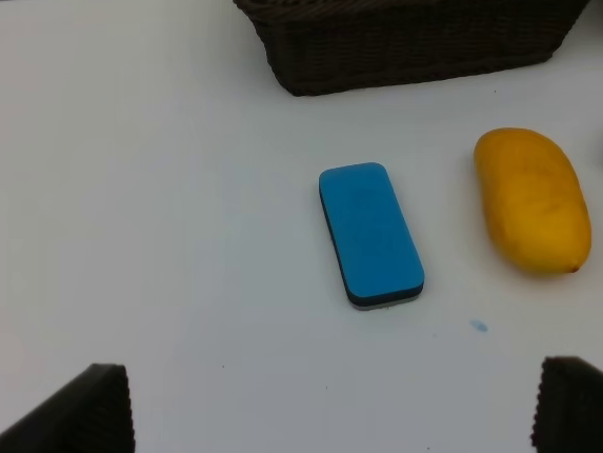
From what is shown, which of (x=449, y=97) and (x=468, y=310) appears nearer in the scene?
(x=468, y=310)

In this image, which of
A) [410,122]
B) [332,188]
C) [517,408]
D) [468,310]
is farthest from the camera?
[410,122]

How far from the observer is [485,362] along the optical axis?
14.88 inches

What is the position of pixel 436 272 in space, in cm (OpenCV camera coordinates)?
(8.7, 3.0, 41.6)

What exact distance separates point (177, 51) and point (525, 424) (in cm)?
40.3

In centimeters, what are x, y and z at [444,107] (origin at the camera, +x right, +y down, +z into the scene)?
(11.2, -9.3, 50.2)

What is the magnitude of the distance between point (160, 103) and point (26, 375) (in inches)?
9.25

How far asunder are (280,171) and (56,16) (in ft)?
0.94

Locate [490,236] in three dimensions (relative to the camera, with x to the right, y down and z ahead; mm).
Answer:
(121, 6, 410)

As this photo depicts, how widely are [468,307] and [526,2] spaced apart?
0.760 feet

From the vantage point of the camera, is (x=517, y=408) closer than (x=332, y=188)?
Yes

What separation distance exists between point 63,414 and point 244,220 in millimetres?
357

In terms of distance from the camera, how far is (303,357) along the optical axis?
38.6 centimetres

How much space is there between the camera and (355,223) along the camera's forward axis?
422mm

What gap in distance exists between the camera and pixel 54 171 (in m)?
0.48

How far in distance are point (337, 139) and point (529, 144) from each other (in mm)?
141

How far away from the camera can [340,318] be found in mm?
399

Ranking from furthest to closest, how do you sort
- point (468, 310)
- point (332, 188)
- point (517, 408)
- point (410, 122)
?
point (410, 122)
point (332, 188)
point (468, 310)
point (517, 408)

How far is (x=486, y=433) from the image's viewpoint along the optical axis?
35.4cm

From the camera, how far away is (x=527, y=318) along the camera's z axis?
0.39 metres

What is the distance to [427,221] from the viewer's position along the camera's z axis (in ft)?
1.44

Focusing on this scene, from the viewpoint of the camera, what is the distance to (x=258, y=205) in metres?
0.46
